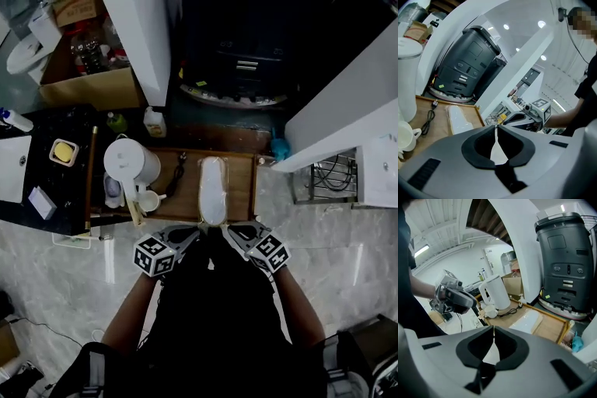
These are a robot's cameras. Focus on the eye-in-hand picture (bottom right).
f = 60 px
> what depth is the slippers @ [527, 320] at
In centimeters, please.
~27.6 cm
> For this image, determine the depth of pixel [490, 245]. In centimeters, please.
~268.0 cm
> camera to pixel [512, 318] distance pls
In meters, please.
~0.362 m
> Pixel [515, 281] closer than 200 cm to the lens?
Yes
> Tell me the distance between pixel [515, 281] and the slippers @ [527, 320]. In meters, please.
~0.645 m
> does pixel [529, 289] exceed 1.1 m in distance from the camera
No
